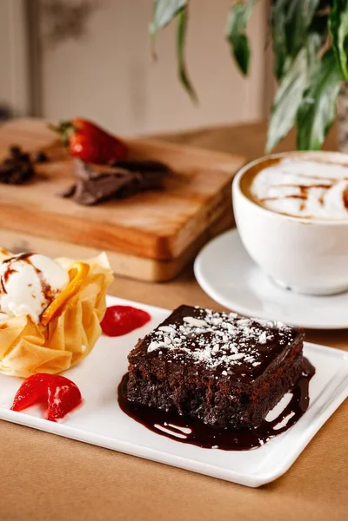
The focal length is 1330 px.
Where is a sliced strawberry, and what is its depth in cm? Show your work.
Position in the image: (48, 394)
Opposite edges: (16, 393), (81, 397)
Apparent size = sqrt((81 - 16)^2 + (397 - 393)^2) = 65 px
Real size ≈ 3.0 cm
Depth = focal length * real size / apparent size = 1330 * 3.0 / 65 = 61.4 cm
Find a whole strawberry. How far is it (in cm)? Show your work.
Position in the image: (90, 141)
Opposite edges: (50, 125), (125, 157)
Apparent size = sqrt((125 - 50)^2 + (157 - 125)^2) = 82 px
Real size ≈ 5.5 cm
Depth = focal length * real size / apparent size = 1330 * 5.5 / 82 = 89.2 cm
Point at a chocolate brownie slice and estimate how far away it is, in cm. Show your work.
Position in the image: (216, 366)
Opposite edges: (129, 368), (301, 363)
Apparent size = sqrt((301 - 129)^2 + (368 - 363)^2) = 172 px
Real size ≈ 7.8 cm
Depth = focal length * real size / apparent size = 1330 * 7.8 / 172 = 60.3 cm
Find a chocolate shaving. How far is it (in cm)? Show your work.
Position in the image: (115, 181)
Opposite edges: (61, 194), (170, 170)
Apparent size = sqrt((170 - 61)^2 + (194 - 170)^2) = 112 px
Real size ≈ 6.8 cm
Depth = focal length * real size / apparent size = 1330 * 6.8 / 112 = 80.8 cm
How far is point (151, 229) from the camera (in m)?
0.758
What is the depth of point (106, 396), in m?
0.616
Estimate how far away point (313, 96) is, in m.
0.783
